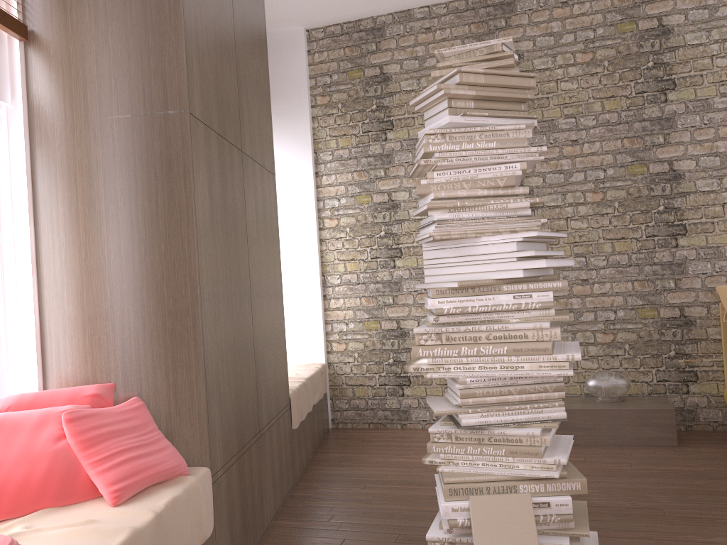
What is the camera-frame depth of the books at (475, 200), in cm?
256.9
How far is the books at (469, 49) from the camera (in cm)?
259.0
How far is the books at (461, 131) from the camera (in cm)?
257.2
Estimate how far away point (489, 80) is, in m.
2.56
